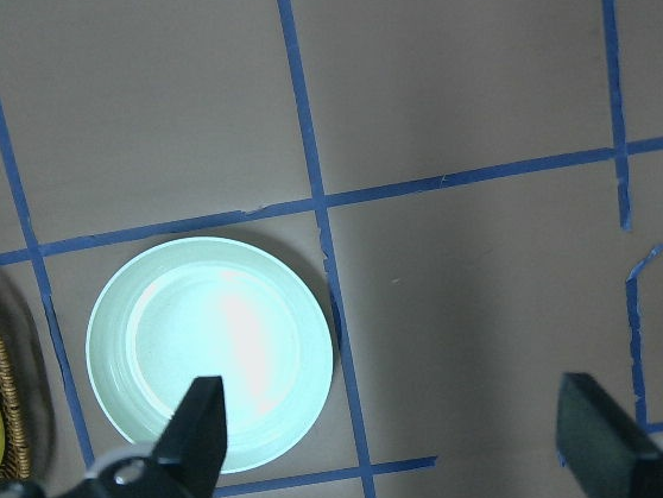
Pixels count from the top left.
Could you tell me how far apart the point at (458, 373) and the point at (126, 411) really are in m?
Approx. 0.279 metres
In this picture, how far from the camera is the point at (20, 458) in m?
Approx. 0.459 metres
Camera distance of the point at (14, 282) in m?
Approx. 0.469 metres
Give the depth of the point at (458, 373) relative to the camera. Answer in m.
Approx. 0.464 metres
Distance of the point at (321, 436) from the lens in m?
Approx. 0.480 metres
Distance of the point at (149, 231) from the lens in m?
Approx. 0.456 metres
